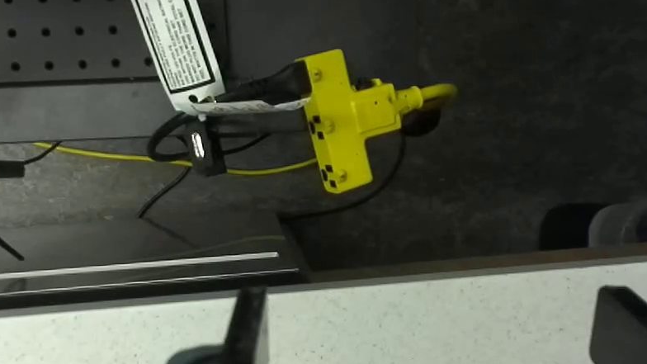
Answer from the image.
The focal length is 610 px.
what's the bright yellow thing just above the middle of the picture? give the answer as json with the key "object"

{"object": "power outlet splitter"}

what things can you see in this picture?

i can see a yellow power splitter, black and yellow cords, a white printed tag, a dark panel with holes, a speckled countertop and dark gripper fingers at the bottom edge.

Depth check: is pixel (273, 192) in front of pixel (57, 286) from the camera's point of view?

no

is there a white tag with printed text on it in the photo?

yes, there's a white tag with printed text near the top left.

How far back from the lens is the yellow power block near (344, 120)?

48.8 centimeters

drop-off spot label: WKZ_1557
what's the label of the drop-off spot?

the drop-off spot's label is WKZ_1557.

